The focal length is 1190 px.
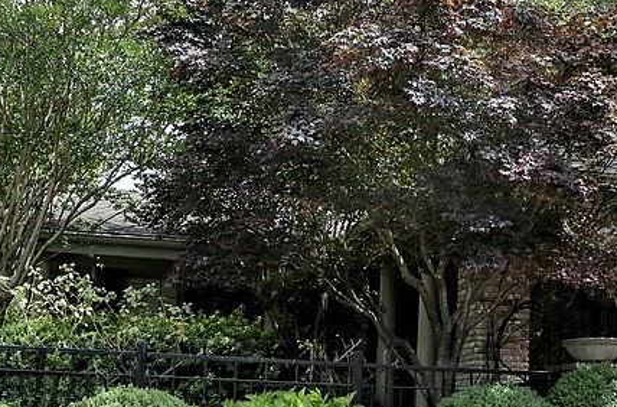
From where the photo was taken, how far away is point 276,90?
10.3 meters

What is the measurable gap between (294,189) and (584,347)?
9.80 ft

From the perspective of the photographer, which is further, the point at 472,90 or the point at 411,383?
the point at 411,383

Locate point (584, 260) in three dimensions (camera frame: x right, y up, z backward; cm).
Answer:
(246, -51, -1044)

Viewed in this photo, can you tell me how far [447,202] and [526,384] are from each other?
9.19 feet

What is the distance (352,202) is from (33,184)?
183 inches

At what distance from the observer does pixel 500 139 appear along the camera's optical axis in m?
9.94

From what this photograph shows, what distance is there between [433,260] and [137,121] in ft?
13.2

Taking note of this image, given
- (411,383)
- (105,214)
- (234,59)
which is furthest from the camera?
(105,214)

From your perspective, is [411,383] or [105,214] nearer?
[411,383]

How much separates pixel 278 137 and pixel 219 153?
139 centimetres

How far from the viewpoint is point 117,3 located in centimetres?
1283

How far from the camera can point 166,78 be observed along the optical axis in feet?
42.9

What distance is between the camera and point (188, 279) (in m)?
11.6

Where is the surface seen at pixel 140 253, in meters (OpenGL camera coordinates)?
(-2.26, -0.67, -16.74)

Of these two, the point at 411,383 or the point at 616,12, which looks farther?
the point at 411,383

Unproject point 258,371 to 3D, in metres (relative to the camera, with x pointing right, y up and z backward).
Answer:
(-0.46, -1.59, -11.52)

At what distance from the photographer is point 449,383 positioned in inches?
450

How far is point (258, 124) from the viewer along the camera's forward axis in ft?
36.6

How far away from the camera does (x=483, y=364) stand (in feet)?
41.6

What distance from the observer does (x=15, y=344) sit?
10644mm

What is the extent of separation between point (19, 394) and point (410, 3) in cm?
456

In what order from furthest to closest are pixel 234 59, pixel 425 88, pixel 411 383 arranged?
pixel 411 383, pixel 234 59, pixel 425 88
